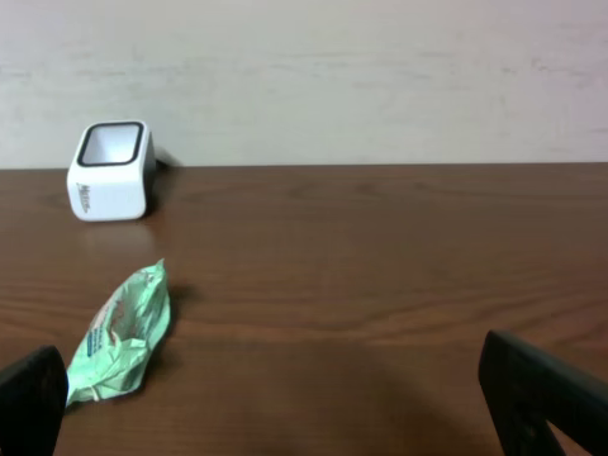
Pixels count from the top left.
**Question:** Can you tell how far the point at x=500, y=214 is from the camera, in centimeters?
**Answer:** 48.5 centimeters

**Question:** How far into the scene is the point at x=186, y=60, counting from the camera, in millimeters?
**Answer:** 526 millimeters

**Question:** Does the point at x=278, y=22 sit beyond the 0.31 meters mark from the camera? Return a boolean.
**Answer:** true

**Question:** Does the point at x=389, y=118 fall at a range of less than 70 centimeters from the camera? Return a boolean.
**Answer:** true

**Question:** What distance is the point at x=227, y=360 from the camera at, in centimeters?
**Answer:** 30.1 centimeters

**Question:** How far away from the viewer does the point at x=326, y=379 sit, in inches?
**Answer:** 11.4 inches

